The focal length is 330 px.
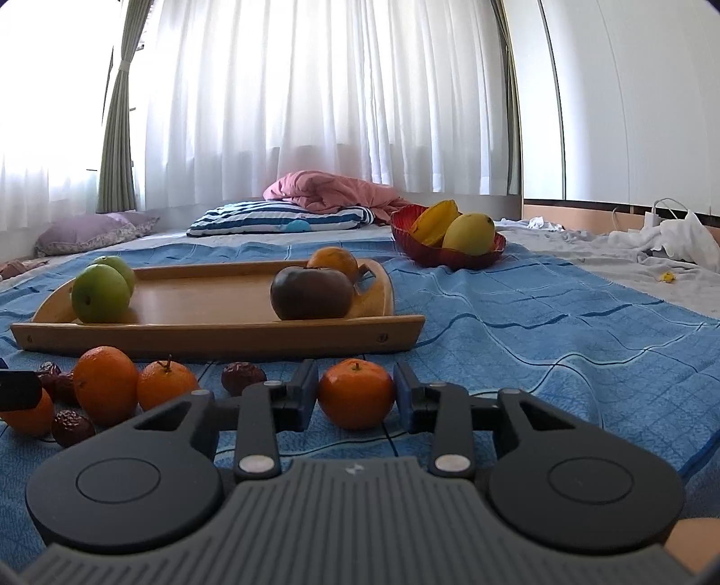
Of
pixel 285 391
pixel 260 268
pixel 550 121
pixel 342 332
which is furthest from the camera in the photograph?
pixel 550 121

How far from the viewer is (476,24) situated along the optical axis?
4.995 feet

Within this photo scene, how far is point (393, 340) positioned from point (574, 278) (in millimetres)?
335

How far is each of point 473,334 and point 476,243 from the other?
31.7 centimetres

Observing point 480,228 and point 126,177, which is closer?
point 480,228

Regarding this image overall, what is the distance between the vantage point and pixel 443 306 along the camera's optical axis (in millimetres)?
309

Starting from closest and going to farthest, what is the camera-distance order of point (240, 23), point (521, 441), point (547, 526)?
point (547, 526) < point (521, 441) < point (240, 23)

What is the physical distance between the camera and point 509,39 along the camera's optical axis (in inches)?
57.73

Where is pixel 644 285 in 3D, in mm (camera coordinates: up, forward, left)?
(1, 372, -438)

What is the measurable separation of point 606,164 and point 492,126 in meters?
0.888

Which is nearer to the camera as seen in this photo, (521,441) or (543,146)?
(521,441)

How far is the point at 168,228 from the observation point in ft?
5.440

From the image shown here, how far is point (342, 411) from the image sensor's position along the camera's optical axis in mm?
124

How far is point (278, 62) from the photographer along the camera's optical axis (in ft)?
4.935

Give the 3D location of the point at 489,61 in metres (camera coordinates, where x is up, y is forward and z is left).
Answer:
(1.374, 1.590, -0.809)

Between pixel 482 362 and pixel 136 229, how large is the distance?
5.587 ft

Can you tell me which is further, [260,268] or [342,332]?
[260,268]

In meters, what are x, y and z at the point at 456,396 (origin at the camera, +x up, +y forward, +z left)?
(-0.031, 0.089, -0.028)

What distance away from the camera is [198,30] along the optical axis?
4.506ft

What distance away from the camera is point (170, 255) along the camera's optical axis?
2.013 feet

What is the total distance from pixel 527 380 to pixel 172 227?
191.3 cm

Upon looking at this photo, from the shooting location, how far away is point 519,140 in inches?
63.97

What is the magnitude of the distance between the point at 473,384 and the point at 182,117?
1.953m
